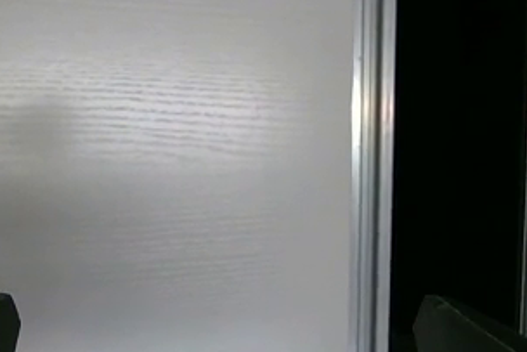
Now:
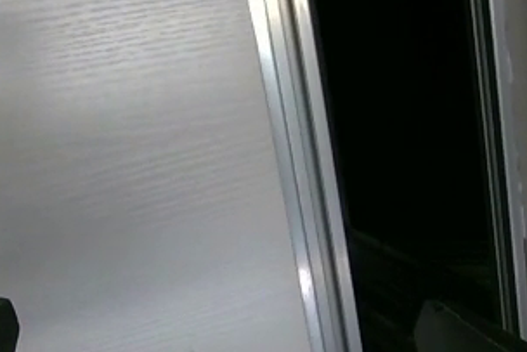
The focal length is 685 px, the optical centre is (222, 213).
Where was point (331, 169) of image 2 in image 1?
[393, 223]
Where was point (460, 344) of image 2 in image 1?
on the gripper
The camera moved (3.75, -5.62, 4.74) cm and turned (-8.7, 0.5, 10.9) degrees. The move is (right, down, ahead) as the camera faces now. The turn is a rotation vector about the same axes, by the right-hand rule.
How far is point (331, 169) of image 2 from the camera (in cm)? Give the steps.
Match in image 1: (393, 223)
Lens distortion: small
With the camera's turn undone = (393, 223) rotated by (8.7, -0.5, -10.9) degrees = (378, 87)
Disparity in y = 87 - 169 = -82 px
Pixels from centre = 87 - 213 = -126 px
Depth = (focal length * move down - pixels from centre * move ahead) / disparity = (685 * (-5.62) - (-126) * 4.74) / (-82) = (-3849.7 - (-597.24)) / (-82) = -3252.46 / (-82) = 39.7 cm
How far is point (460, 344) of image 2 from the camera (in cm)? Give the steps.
Match in image 1: it moves with the camera, so can't triangulate
Depth by eye ~ 11.9 cm
